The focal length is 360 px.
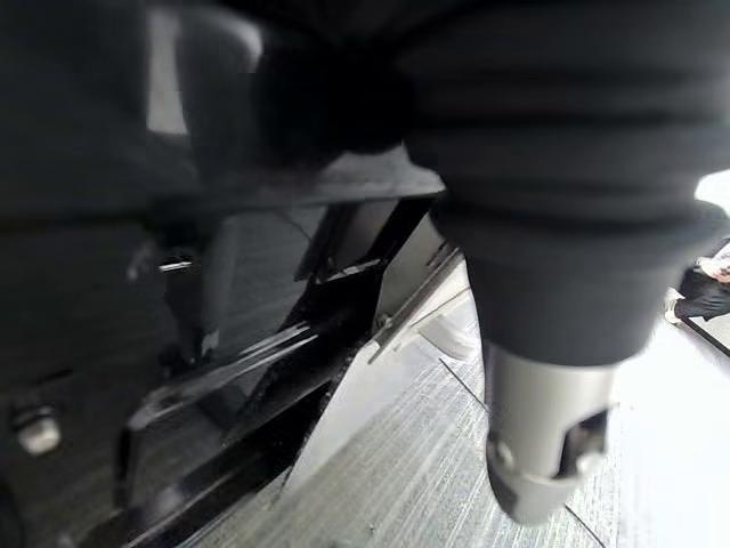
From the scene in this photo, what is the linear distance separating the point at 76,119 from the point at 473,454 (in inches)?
33.89

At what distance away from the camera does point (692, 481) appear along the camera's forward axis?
1.08m

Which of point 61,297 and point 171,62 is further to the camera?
point 61,297

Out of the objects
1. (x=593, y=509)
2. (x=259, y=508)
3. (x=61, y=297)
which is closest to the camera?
(x=61, y=297)

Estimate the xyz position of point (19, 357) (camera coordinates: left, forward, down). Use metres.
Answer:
(0.158, 0.161, 0.028)

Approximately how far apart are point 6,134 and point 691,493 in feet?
5.08

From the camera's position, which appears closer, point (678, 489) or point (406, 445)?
point (406, 445)

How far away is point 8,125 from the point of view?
0.10 m

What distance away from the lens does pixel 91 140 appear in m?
0.12

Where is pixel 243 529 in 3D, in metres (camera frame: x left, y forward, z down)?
(0.177, 0.505, 0.331)

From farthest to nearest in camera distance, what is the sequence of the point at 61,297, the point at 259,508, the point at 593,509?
the point at 593,509, the point at 259,508, the point at 61,297

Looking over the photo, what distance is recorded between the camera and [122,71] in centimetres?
11.1

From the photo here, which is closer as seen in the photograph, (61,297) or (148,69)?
(148,69)

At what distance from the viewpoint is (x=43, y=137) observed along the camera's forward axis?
11.1 centimetres

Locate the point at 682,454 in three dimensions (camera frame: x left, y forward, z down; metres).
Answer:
(-1.037, 1.160, 0.527)

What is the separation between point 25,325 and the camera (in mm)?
153

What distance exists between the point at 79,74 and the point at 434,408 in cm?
84.5

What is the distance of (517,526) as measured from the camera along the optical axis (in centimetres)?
70.8

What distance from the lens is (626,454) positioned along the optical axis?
1037mm

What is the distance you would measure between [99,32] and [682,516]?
4.664 feet

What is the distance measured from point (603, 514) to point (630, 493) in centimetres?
15.9

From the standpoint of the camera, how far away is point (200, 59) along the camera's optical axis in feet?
0.40

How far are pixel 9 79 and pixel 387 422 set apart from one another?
0.75 metres
